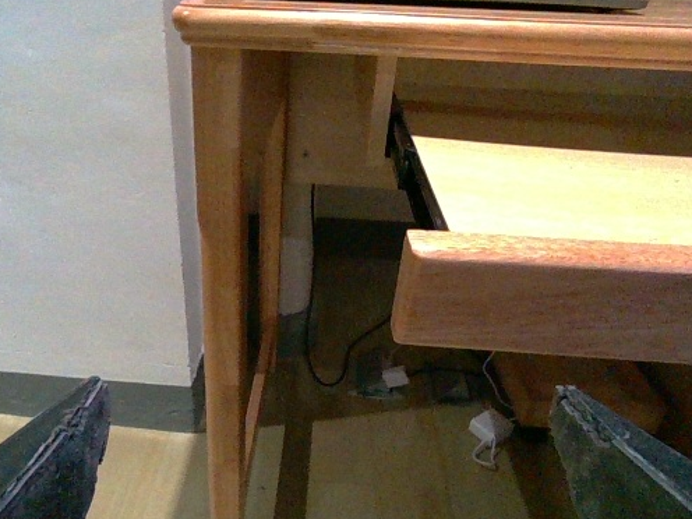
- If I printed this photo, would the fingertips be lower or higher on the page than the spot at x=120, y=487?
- higher
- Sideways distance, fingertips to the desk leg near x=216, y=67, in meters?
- 0.053 m left
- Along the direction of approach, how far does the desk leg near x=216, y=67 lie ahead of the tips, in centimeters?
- 34.3 cm
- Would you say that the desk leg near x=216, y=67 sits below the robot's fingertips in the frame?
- no
